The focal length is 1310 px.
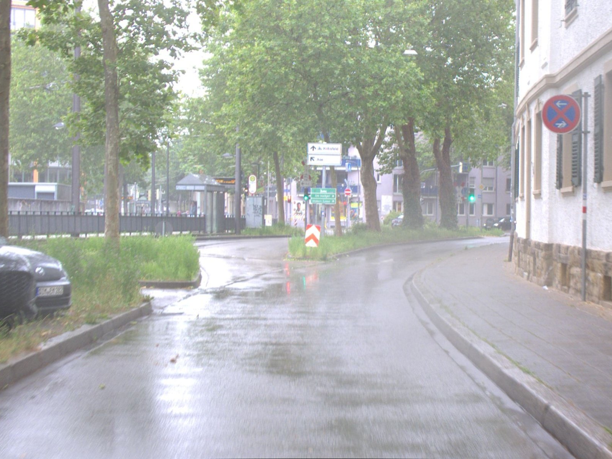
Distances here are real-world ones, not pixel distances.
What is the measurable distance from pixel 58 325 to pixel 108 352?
1.21 metres

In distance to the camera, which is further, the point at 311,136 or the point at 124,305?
the point at 311,136

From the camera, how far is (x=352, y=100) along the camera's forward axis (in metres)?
55.8

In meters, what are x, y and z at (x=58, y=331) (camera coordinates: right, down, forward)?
(-2.59, 1.06, 13.74)

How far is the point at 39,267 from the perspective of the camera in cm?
1382

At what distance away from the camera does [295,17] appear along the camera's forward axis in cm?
5532

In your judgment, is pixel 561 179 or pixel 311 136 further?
pixel 311 136

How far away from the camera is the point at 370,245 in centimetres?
5410

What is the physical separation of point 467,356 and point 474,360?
0.97 feet

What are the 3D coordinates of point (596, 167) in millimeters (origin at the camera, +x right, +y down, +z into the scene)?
(4353, -918, 19602)

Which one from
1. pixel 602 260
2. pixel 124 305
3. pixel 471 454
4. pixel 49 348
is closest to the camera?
pixel 471 454

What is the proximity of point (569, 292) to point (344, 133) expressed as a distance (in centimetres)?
3475

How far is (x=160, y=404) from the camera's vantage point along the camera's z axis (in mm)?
9316

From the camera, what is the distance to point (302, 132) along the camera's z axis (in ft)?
182

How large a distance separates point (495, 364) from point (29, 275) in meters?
5.09

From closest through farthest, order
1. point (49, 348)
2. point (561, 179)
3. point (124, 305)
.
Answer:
point (49, 348) < point (124, 305) < point (561, 179)

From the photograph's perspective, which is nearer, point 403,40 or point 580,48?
point 580,48

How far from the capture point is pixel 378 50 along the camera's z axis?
5568 cm

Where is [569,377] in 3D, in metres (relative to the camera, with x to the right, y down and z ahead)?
(2.02, 1.13, 10.03)

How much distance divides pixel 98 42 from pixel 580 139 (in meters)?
12.7

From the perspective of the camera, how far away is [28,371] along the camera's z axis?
11432 mm

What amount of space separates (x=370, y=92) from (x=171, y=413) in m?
47.6

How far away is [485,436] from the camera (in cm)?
836
